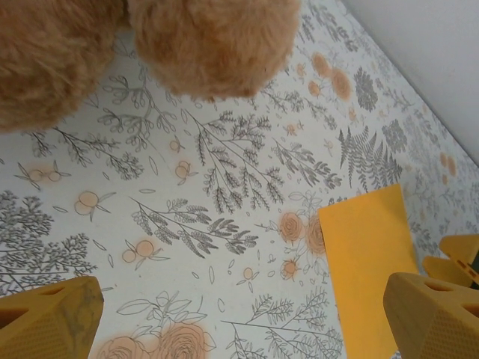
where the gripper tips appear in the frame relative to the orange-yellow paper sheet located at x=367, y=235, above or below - below
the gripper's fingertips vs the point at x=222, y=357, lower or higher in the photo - higher
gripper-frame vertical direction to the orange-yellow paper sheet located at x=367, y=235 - down
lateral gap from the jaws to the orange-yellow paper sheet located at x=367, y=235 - 15.4 cm to the right
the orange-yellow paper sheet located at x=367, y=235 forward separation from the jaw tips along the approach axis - 22.5 cm
